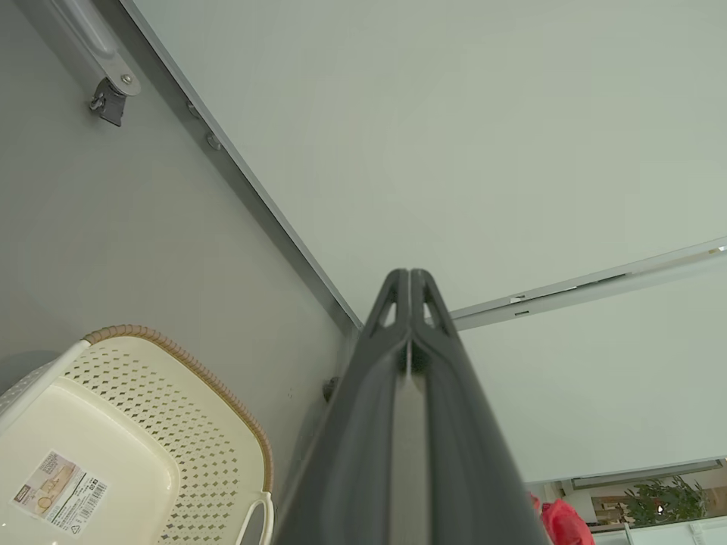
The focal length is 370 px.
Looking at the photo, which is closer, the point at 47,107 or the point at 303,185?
the point at 47,107

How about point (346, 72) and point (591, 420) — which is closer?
point (346, 72)

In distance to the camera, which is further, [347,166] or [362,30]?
[347,166]

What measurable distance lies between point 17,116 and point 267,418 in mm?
594

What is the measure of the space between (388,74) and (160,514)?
2.359ft

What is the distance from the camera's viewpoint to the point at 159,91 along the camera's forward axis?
0.70m

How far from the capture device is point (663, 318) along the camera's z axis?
814mm

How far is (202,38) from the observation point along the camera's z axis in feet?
2.00

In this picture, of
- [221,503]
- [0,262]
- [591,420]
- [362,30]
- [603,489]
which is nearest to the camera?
[0,262]

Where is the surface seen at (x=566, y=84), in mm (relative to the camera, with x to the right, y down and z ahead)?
(329, -306, 558)

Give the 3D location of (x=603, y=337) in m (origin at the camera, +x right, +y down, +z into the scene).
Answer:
(0.605, 0.165, 0.883)

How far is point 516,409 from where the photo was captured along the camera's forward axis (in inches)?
44.51

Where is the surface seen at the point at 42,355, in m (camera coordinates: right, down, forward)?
(-0.372, 0.096, 0.448)

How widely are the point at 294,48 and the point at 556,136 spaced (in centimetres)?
46.9

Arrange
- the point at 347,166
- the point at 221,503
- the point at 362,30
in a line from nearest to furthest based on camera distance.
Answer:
1. the point at 221,503
2. the point at 362,30
3. the point at 347,166

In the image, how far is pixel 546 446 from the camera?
1235 millimetres

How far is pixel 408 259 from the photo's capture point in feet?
2.72

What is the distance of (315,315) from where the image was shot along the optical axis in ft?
3.12

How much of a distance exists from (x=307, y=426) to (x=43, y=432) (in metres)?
0.48

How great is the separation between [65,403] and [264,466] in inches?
9.56

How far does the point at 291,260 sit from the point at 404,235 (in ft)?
0.97

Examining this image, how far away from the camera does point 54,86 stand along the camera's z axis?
53.5cm

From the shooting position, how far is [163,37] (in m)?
0.62
